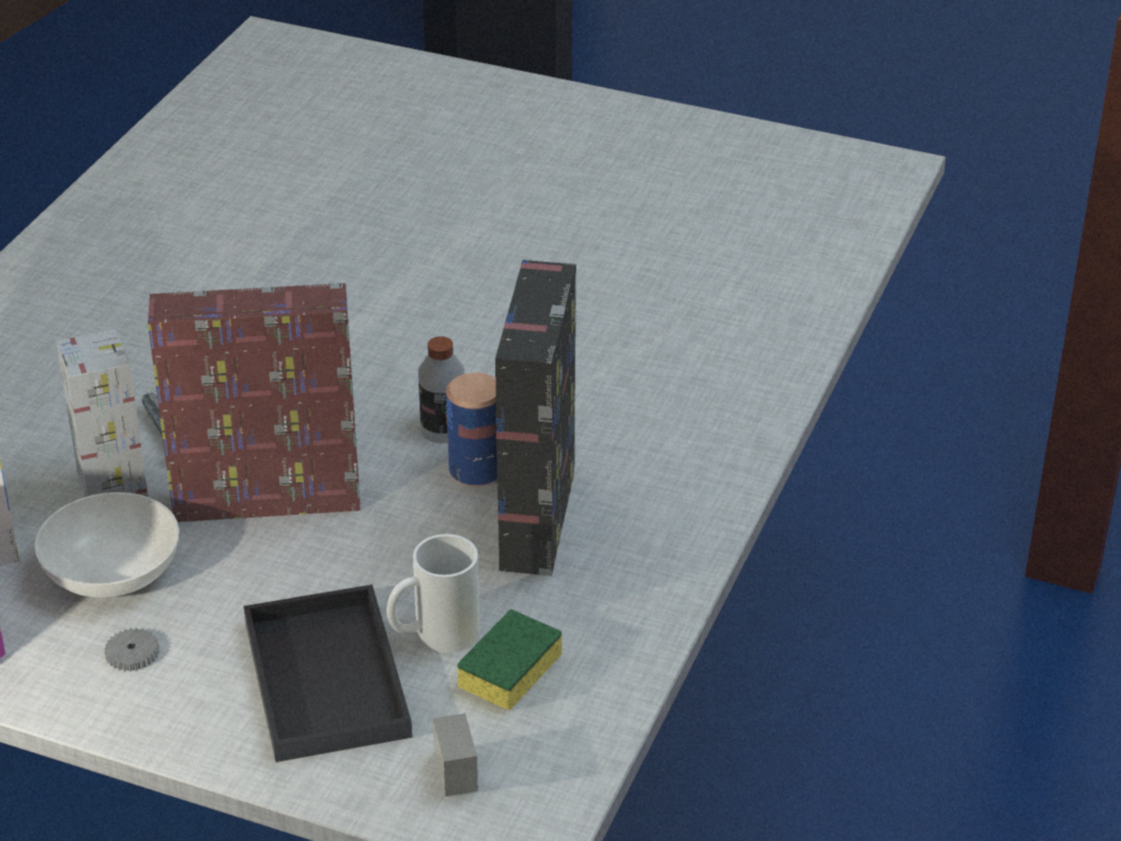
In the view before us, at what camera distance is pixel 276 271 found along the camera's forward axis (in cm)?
304.6

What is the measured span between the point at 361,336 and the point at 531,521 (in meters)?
0.504

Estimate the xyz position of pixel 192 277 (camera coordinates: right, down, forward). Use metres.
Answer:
(-0.479, -0.186, 3.033)

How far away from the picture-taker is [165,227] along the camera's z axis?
3127 millimetres

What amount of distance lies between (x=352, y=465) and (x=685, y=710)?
1.270m

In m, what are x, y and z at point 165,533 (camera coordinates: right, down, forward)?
(-0.440, 0.125, 2.594)

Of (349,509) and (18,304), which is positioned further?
(18,304)

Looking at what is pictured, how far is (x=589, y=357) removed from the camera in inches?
114.08

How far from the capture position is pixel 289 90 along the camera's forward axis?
3.417 m

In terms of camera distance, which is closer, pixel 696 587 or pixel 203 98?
pixel 696 587

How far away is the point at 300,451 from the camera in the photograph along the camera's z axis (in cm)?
260.1

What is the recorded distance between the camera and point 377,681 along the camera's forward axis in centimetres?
244.0

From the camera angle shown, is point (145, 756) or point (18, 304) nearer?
point (145, 756)

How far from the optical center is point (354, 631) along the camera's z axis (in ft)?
8.205

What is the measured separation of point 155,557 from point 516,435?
0.444 m

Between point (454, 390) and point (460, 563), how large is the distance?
0.246 metres

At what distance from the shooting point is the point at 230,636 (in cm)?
249.8
